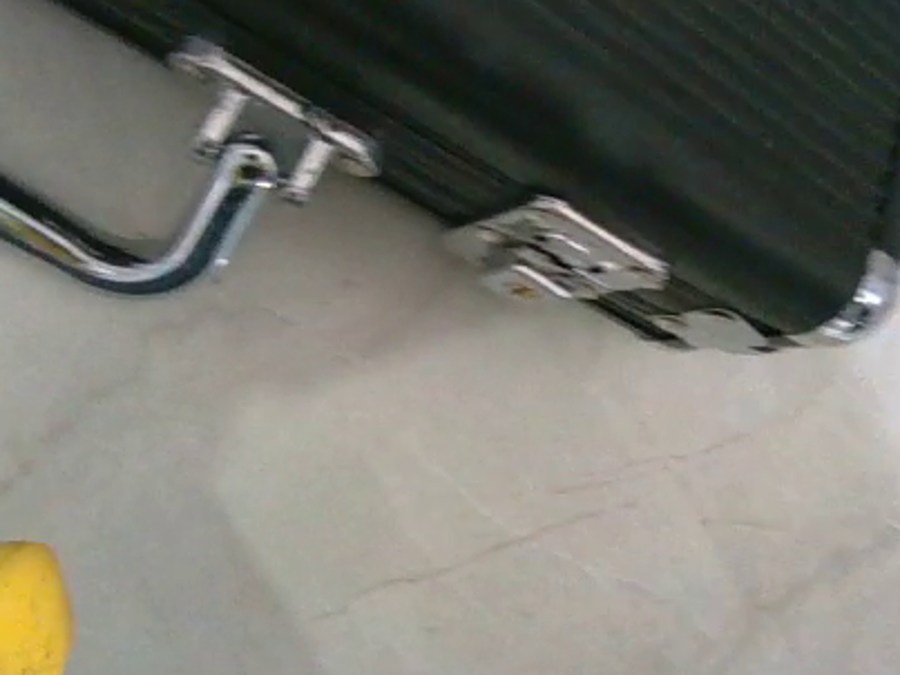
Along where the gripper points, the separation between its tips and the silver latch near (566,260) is 6.5 cm.
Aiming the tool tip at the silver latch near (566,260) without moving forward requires 1.1 cm to the right and 0.7 cm up.
